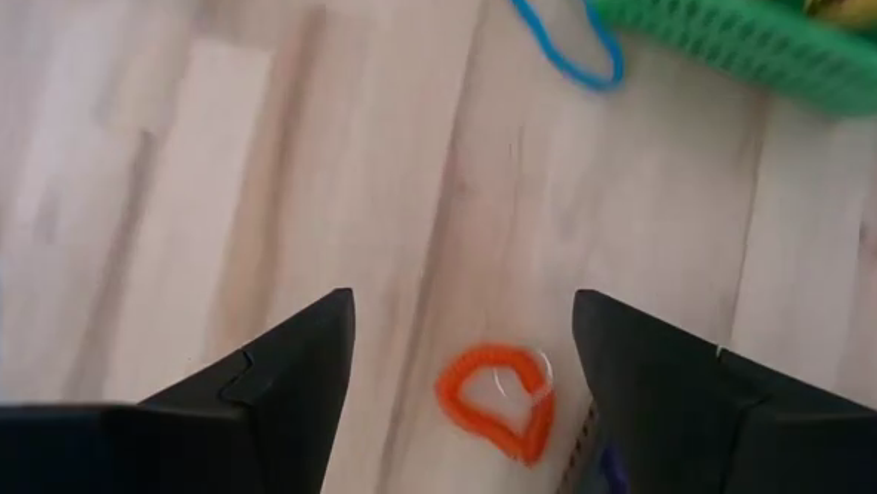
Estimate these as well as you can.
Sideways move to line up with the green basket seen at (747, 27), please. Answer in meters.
0.107 meters to the right.
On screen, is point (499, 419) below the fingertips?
Yes.
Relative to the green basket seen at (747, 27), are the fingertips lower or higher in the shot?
Lower.
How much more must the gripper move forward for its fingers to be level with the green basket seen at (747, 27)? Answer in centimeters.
9.1 centimeters.
